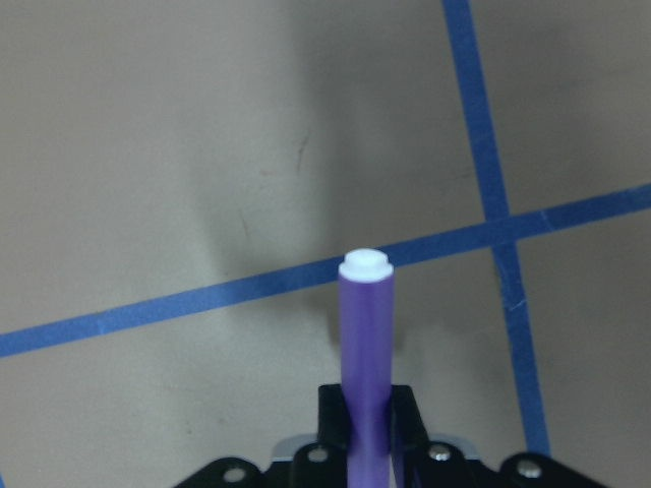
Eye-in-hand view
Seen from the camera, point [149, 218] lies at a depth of 7.8 inches.
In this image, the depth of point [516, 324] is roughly 7.9 inches.
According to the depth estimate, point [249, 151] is 7.6 inches from the camera.
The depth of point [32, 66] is 7.4 inches.
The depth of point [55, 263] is 7.9 inches.
